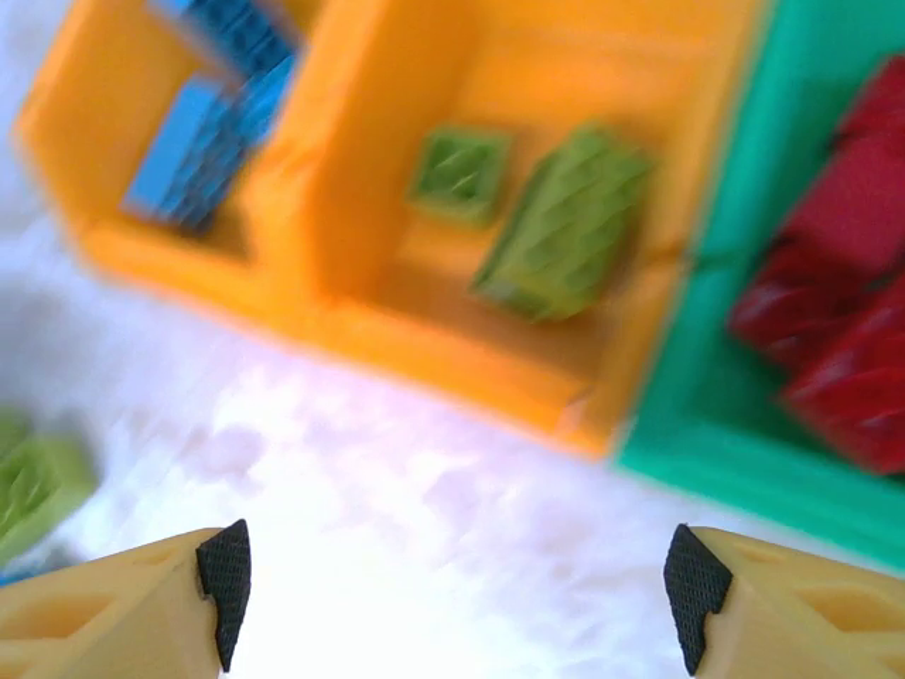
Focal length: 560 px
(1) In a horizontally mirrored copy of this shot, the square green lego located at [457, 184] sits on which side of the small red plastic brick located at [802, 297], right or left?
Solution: right
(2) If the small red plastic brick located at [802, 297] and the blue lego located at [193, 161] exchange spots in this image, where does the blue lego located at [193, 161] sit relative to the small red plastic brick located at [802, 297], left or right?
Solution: right
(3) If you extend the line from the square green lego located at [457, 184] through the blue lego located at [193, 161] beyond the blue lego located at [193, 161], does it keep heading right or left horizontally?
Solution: left
